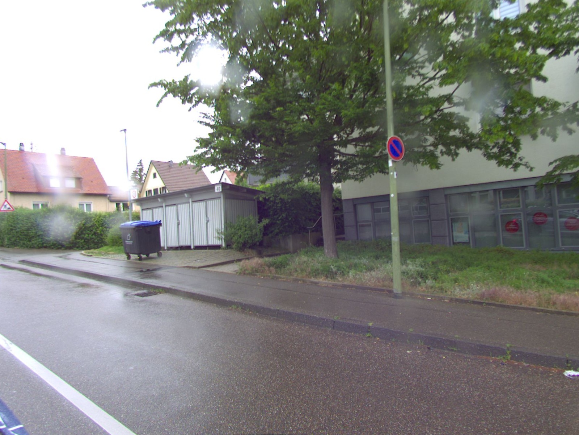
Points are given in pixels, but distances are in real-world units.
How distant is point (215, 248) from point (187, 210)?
2.07m

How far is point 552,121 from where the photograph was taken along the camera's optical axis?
707 cm

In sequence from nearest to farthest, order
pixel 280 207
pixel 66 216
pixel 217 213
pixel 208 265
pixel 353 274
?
pixel 353 274, pixel 208 265, pixel 217 213, pixel 280 207, pixel 66 216

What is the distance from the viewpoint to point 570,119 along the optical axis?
22.7 feet

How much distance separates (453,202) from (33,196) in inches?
1640

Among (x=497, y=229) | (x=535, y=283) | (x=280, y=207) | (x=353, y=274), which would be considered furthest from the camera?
(x=280, y=207)

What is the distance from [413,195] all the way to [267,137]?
5944 millimetres

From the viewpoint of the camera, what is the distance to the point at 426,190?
1190 cm

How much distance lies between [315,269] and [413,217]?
577 cm

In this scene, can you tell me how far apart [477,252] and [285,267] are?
5190 mm

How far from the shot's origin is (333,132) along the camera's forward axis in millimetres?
7307

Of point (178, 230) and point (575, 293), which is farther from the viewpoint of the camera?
point (178, 230)

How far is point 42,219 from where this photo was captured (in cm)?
2034

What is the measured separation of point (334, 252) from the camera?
8937mm

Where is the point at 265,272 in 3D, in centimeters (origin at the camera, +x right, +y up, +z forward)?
(-57, -124, 846)

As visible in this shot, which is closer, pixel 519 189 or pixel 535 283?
pixel 535 283

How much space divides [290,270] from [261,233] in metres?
4.06

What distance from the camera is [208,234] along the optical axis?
1293cm

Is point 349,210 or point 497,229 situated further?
point 349,210

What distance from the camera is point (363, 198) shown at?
13166 millimetres

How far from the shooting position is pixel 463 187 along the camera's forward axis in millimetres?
11275

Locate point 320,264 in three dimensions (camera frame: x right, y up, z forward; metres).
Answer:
(0.72, -1.08, 8.57)

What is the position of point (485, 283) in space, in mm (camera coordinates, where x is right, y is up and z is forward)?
(3400, -1114, 6456)
